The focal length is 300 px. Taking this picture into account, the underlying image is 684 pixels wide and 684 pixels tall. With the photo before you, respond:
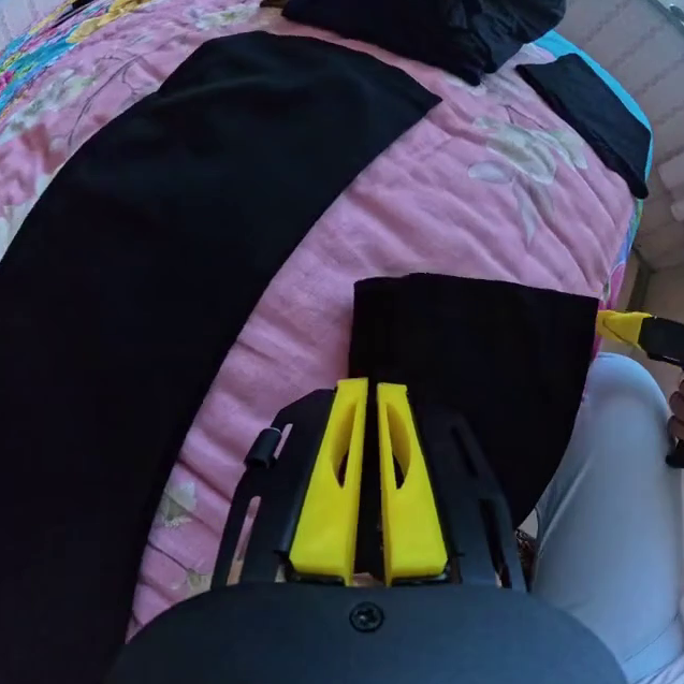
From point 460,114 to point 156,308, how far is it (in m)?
0.33

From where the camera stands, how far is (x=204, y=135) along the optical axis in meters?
0.21

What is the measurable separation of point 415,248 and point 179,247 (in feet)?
0.54

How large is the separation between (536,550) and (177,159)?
50.7 centimetres

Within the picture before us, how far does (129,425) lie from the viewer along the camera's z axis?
17.0cm

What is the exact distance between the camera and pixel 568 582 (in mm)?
184

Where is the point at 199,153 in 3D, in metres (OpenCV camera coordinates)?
(-0.116, -0.151, 0.205)

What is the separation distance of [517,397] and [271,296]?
18.7 centimetres

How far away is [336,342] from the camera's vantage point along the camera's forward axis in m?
0.19

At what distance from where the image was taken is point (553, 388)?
20.1 centimetres

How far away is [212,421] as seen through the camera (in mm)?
179

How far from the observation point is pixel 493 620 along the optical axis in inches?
1.40

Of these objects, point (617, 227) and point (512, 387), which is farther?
point (617, 227)

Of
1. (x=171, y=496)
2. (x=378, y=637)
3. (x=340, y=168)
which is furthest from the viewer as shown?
(x=340, y=168)

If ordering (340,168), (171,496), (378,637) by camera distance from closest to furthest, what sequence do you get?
(378,637) < (171,496) < (340,168)

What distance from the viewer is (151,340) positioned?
18.0cm

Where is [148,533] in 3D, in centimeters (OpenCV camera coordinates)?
(-13.9, 12.5, 16.1)

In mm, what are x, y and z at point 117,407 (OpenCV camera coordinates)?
(-152, 38, 170)

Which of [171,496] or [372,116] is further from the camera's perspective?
[372,116]

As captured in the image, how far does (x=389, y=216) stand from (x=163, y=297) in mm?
166

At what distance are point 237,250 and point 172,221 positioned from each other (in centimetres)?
5.9

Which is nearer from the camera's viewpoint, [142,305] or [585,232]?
[142,305]

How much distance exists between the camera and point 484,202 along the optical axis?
0.748ft
